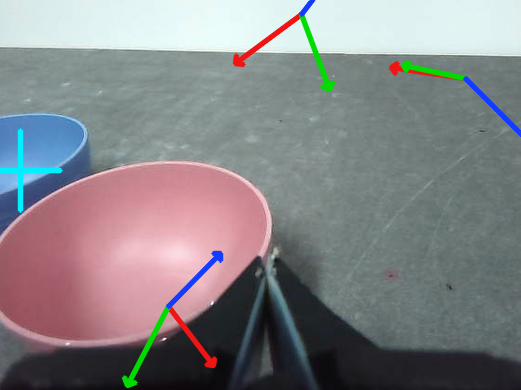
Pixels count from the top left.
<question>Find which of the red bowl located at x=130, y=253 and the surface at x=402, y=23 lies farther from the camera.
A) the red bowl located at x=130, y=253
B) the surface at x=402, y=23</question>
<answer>B) the surface at x=402, y=23</answer>
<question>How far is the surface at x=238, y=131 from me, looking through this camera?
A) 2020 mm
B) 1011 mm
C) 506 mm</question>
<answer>C) 506 mm</answer>
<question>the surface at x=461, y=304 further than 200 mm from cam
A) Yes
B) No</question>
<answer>A) Yes</answer>
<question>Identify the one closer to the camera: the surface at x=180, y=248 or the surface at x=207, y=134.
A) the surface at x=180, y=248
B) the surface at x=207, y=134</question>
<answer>A) the surface at x=180, y=248</answer>
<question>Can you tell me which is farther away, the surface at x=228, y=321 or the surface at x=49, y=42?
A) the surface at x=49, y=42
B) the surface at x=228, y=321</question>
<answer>A) the surface at x=49, y=42</answer>
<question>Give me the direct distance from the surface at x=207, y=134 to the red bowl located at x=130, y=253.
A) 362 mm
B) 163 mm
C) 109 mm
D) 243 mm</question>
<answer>D) 243 mm</answer>
